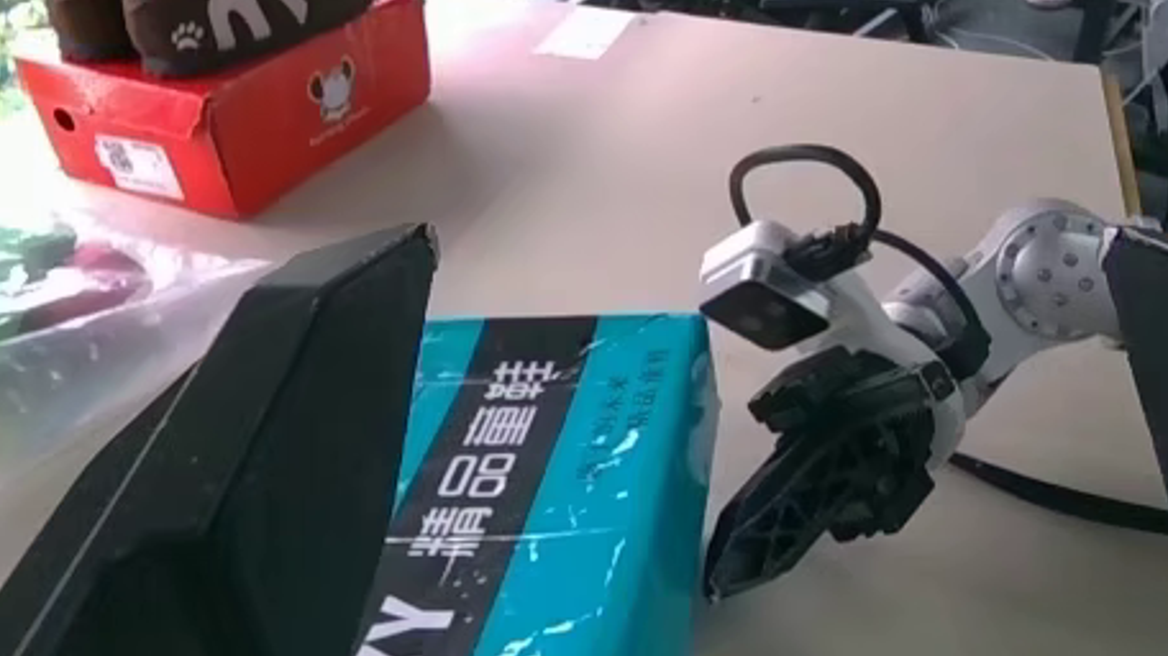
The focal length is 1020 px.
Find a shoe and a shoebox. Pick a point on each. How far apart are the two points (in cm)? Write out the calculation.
Shoe: pixel (219, 3), depth ≈ 52.2 cm
Shoebox: pixel (219, 144), depth ≈ 52.8 cm
Gap in the image plane ≈ 7.3 cm
Depth gap = 52.8 - 52.2 = 0.6 cm
Distance = sqrt(gap in the image plane^2 + depth gap^2) = sqrt(7.3^2 + 0.6^2) = 7.3 cm
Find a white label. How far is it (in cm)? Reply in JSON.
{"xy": [139, 167], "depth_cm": 54.0}
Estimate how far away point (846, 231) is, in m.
0.370
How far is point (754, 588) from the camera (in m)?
0.364
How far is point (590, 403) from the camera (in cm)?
31.7
